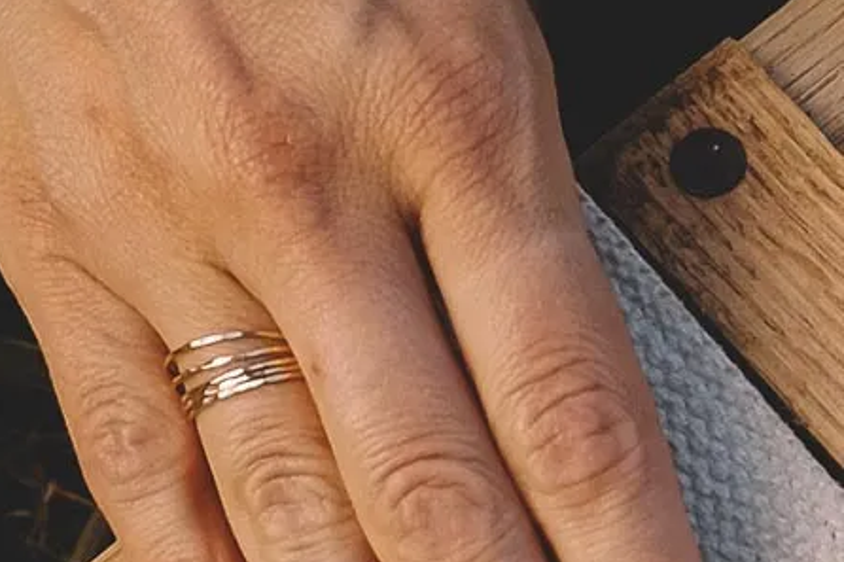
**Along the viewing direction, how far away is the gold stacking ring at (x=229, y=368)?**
40.2 cm.

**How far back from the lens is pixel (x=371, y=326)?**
38.7 cm.

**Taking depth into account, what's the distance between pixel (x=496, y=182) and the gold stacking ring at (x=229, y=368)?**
4.3 cm.

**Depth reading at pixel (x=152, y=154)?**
40.4 cm.

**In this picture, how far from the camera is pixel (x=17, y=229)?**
41.7 cm.

